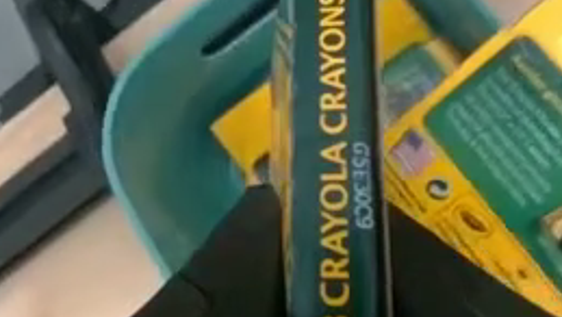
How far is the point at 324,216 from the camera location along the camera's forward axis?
76 mm

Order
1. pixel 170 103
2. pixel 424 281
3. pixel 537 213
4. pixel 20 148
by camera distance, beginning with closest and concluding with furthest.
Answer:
pixel 424 281
pixel 537 213
pixel 170 103
pixel 20 148

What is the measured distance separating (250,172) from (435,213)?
61 mm

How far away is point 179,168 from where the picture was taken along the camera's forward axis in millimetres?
192

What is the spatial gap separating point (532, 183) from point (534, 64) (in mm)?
26

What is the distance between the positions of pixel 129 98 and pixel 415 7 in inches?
3.20

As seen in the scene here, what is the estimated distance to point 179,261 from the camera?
172 millimetres

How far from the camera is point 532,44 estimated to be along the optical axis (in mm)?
156

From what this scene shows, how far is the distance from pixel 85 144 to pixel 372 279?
157 mm

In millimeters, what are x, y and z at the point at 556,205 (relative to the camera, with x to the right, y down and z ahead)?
(57, 9, 151)

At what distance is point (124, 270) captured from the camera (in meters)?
0.233

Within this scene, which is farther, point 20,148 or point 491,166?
point 20,148

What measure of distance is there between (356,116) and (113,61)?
0.161 meters

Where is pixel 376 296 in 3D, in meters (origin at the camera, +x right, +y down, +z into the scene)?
(0.010, 0.014, 0.074)

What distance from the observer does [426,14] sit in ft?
0.631

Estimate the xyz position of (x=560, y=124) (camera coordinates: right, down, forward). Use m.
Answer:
(0.060, -0.007, 0.154)

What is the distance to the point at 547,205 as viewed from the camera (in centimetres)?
15.1

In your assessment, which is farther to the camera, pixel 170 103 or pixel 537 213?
pixel 170 103

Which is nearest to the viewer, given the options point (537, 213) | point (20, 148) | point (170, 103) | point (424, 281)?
point (424, 281)

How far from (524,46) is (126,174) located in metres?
0.099

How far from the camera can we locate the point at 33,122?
0.231 meters

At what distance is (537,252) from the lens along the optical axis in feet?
0.494
